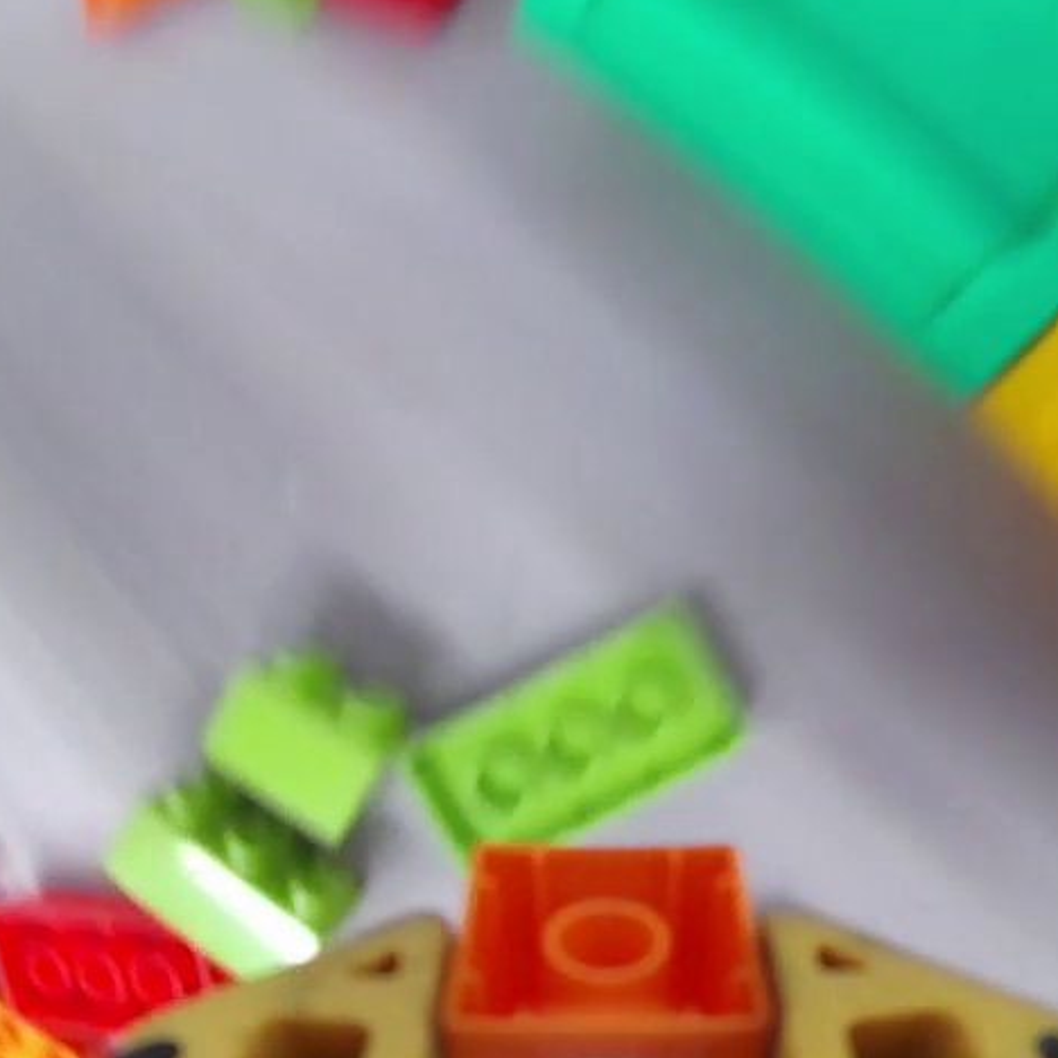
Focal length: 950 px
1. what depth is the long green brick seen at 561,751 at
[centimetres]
18.4
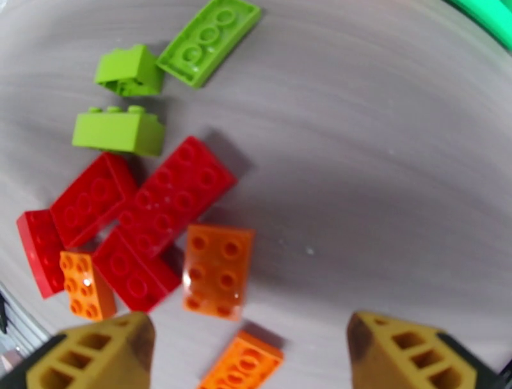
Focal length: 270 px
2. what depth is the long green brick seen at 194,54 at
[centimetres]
13.8
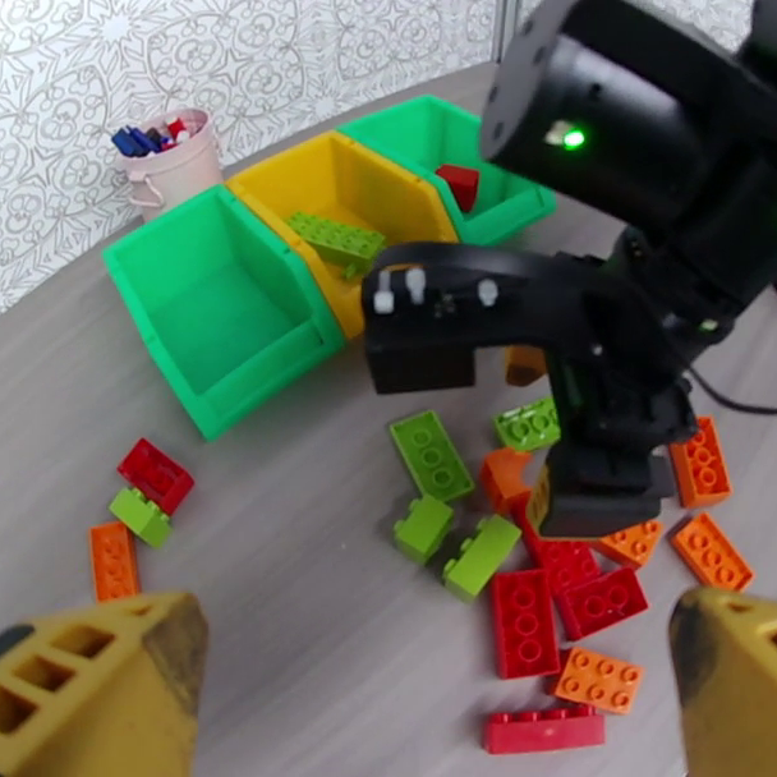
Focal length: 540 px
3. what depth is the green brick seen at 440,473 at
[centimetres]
34.2
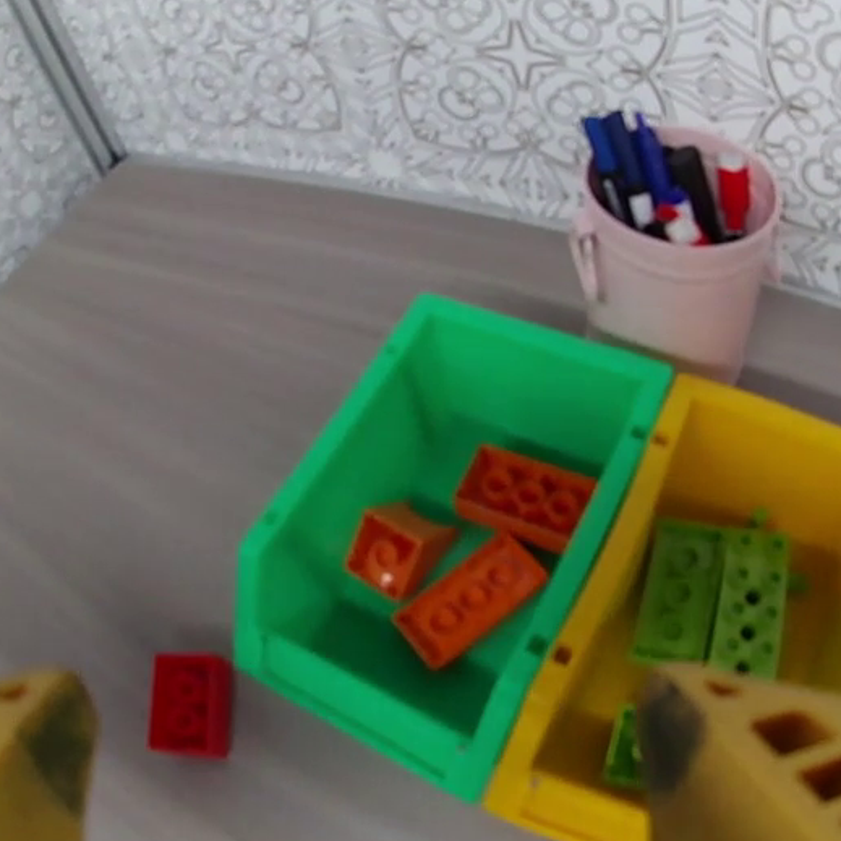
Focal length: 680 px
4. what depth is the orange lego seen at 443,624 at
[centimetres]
27.8
